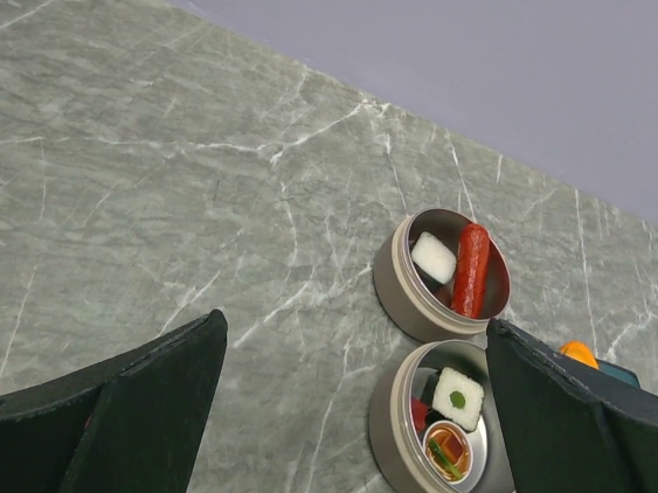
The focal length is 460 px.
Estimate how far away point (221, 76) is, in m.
0.43
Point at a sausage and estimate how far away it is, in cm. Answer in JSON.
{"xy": [473, 250], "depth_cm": 40.3}
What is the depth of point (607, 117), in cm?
58.5
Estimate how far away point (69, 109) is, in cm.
33.5
